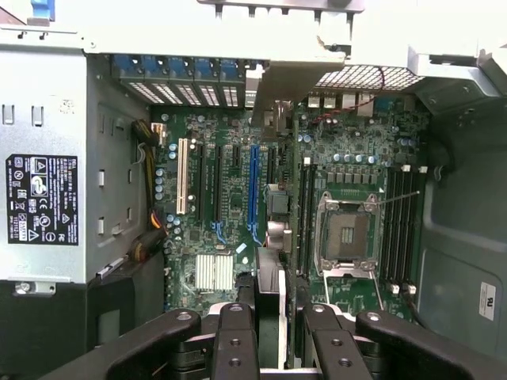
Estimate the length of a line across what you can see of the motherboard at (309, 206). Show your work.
Physical size ≈ 31.6 cm
Opposite edges: (157, 204), (422, 208)
Size in pixels = √((422 - 157)² + (208 - 204)²) = 265 px
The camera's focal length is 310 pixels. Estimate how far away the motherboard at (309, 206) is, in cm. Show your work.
Depth = focal length · physical size / size in pixels = 310 · 31.6 / 265 = 37.0 cm
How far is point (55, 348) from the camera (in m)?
0.228
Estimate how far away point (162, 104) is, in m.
0.354
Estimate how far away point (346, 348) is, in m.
0.082
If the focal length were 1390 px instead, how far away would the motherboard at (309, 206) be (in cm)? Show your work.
Depth = focal length · physical size / size in pixels = 1390 · 31.6 / 265 = 165.8 cm
